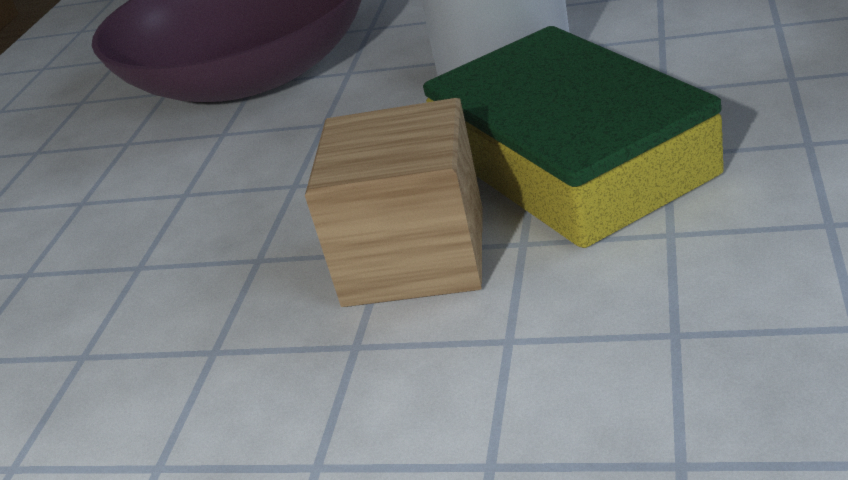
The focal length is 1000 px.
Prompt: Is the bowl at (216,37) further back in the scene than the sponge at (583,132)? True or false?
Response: True.

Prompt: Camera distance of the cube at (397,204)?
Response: The camera is 34 cm from the cube at (397,204).

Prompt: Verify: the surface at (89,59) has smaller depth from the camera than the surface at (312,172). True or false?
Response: False.

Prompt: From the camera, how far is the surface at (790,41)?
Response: 46 cm from the camera.

